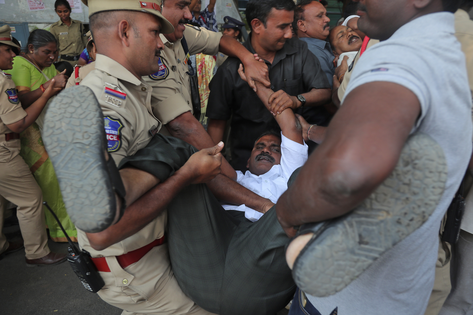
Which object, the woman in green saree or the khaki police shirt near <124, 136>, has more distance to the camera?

The woman in green saree

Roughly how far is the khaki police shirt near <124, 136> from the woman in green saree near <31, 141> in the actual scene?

About 153.5 cm

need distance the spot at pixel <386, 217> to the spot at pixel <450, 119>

About 20.6 cm

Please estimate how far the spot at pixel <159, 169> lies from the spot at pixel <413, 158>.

About 61.9 cm

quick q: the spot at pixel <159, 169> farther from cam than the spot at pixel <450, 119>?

Yes

